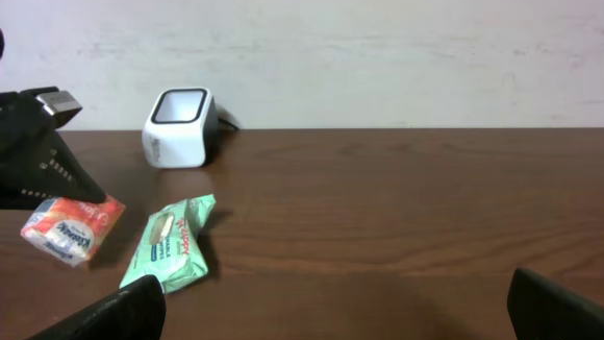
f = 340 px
**Question:** What's the horizontal offset of the orange pack from the tool tip in this view? Round it.
**Answer:** 23 centimeters left

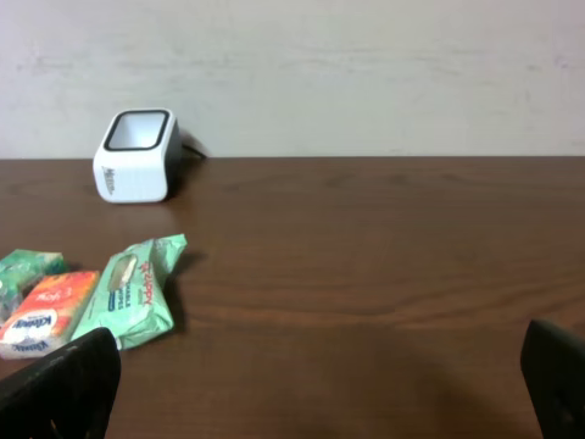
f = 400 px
**Question:** What's the horizontal offset of the orange pack from the tool tip in this view? Round it.
**Answer:** 20 centimeters left

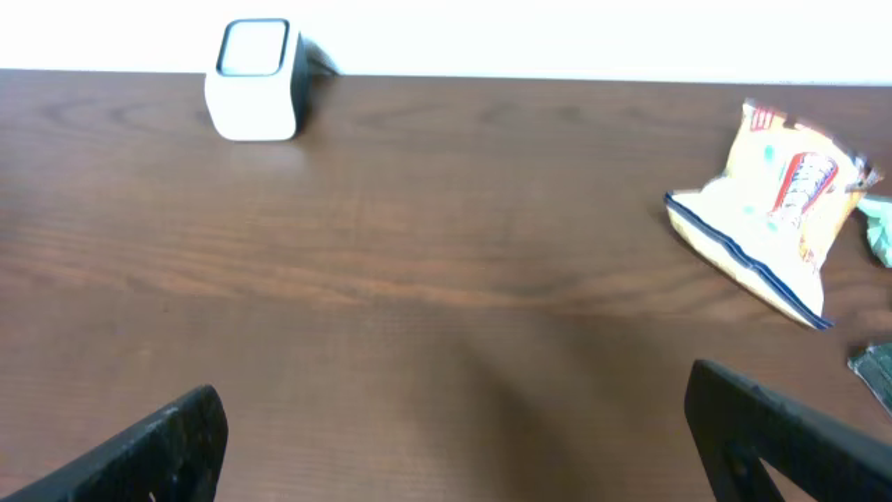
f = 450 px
**Question:** What's the horizontal offset of the snack bag located at (760, 222) from the tool tip in this view? Round it.
**Answer:** 23 centimeters right

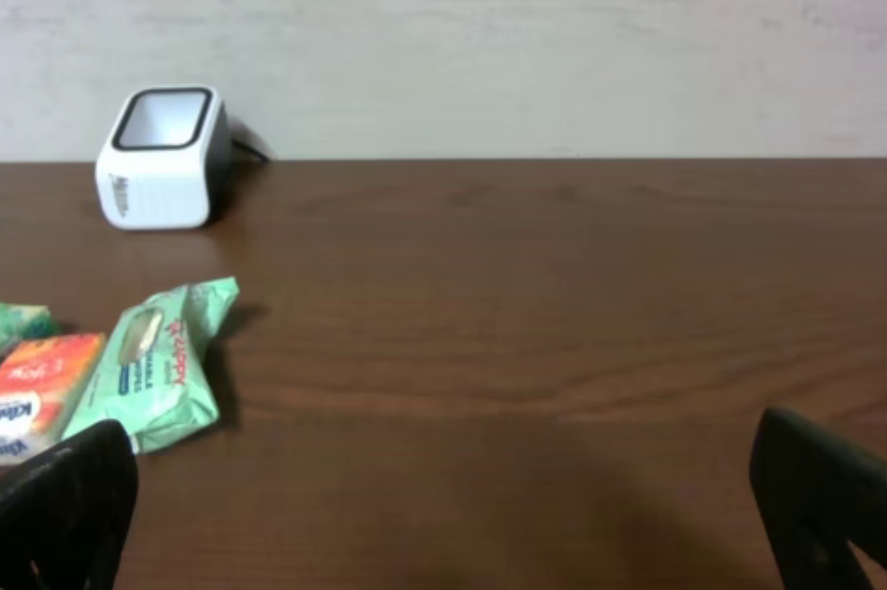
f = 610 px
**Question:** What's the horizontal offset of the mint packet located at (150, 388) from the tool tip in this view? Round it.
**Answer:** 14 centimeters left

